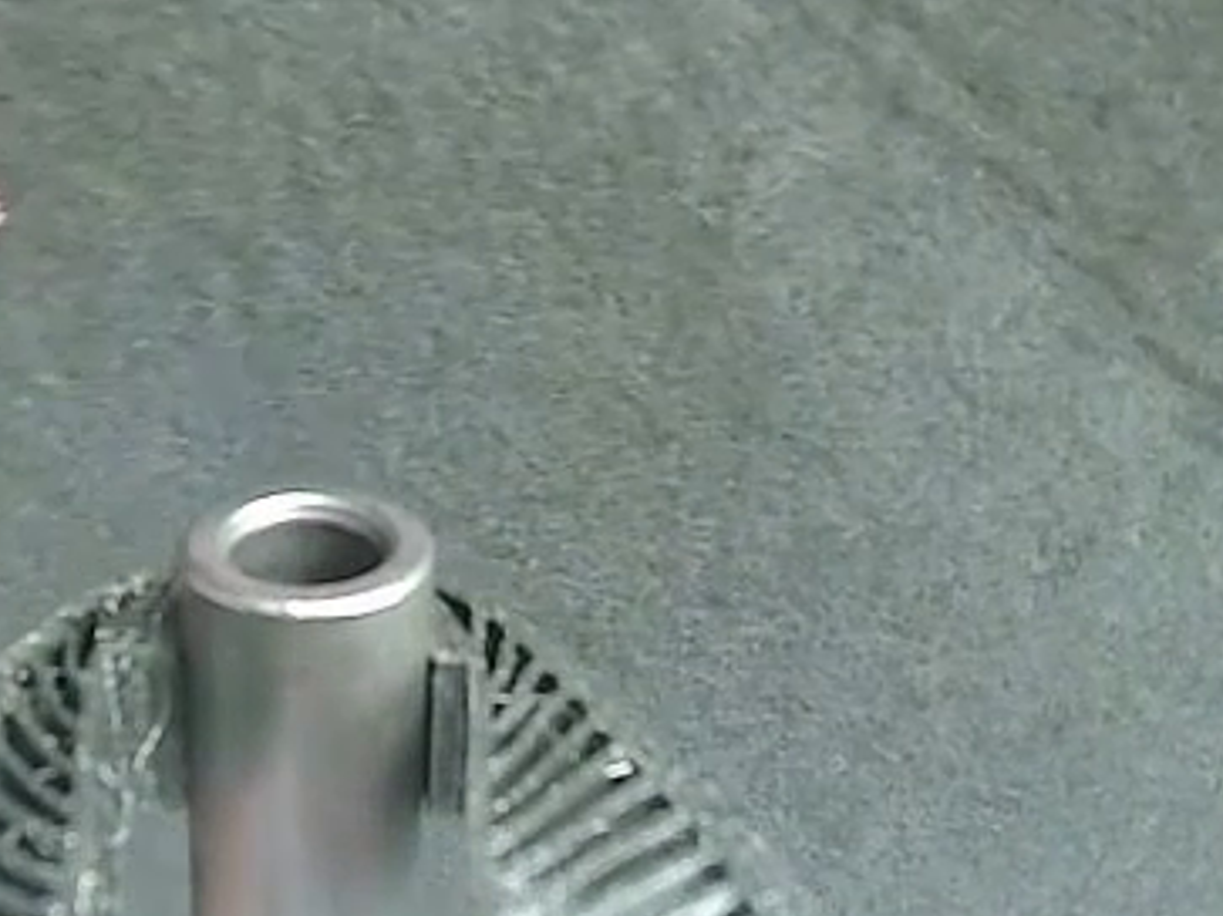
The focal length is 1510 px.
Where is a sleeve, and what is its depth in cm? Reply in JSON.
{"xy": [291, 786], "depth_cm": 11.9}
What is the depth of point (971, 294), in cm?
21.6
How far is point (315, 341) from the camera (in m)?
0.198
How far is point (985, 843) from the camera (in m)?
0.218
